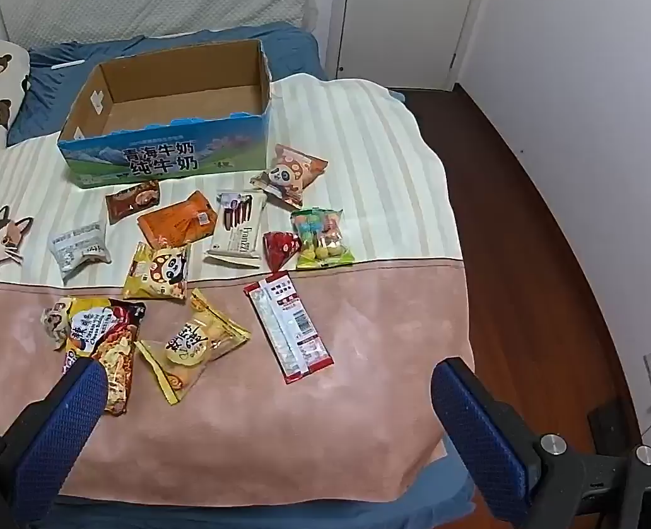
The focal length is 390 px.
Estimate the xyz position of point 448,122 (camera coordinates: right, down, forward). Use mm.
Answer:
(773, -853, 2197)

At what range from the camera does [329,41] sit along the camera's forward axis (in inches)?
76.69

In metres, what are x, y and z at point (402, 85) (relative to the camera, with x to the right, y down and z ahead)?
(0.530, -1.152, 2.326)

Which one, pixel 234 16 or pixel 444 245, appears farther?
pixel 234 16

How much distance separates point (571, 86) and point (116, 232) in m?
1.990

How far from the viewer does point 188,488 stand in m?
0.414

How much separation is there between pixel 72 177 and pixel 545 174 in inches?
83.15

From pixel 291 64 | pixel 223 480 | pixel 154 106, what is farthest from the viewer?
pixel 291 64

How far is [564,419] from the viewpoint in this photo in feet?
4.526

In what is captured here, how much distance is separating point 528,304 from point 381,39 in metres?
1.647

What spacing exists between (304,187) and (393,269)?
17.9 cm

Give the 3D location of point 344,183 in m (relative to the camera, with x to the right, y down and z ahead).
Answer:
(0.030, -0.123, 0.587)

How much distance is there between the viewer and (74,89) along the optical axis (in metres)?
1.250

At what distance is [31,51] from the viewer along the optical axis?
4.279ft

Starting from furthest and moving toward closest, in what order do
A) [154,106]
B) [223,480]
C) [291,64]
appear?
1. [291,64]
2. [154,106]
3. [223,480]

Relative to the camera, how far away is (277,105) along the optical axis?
26.73 inches

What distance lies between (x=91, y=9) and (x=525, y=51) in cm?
224.3

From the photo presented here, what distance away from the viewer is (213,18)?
155.0 centimetres

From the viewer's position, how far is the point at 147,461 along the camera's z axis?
40.7cm

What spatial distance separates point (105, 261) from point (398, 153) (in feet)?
1.621

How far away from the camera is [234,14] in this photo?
5.137 feet

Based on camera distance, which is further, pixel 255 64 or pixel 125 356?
pixel 255 64
